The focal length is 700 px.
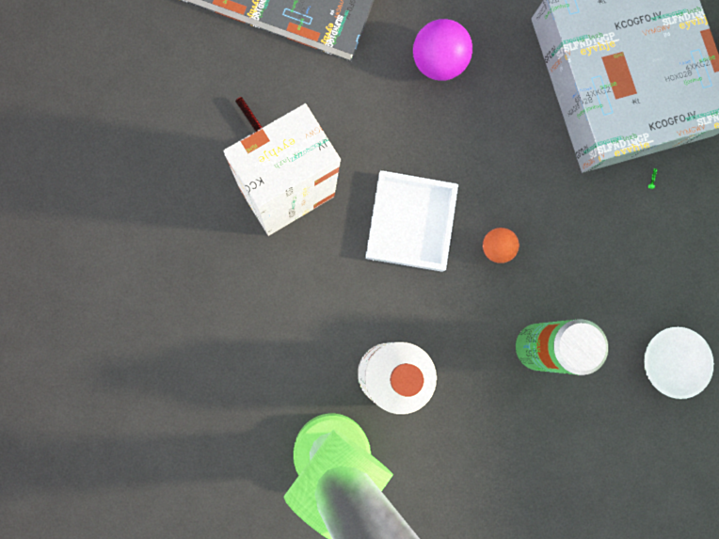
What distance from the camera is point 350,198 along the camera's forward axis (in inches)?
31.63

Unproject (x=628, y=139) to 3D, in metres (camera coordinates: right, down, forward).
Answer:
(0.297, -0.144, 0.775)

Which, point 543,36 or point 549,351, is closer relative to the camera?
point 549,351

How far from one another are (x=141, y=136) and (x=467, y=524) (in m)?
0.568

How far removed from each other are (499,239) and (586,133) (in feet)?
0.518

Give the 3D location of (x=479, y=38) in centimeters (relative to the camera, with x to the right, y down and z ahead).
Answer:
(14.3, -27.7, 83.6)

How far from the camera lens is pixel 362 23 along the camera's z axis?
31.71 inches

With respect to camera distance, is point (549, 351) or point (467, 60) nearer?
point (549, 351)

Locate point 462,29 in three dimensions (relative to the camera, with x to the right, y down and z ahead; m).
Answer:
(0.114, -0.266, 0.774)

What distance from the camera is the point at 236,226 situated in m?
0.790

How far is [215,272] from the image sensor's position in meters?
0.783

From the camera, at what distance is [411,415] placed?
0.781 metres

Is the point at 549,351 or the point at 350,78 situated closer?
the point at 549,351

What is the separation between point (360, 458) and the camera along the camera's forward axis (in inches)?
21.61

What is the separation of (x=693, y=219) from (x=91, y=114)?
0.711 meters

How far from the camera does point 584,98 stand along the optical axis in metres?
0.777

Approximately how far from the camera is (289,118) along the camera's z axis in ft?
2.105

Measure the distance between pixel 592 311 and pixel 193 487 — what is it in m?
0.490

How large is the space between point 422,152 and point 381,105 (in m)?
0.073

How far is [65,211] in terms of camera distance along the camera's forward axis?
778mm

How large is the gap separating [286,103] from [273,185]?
8.37 inches
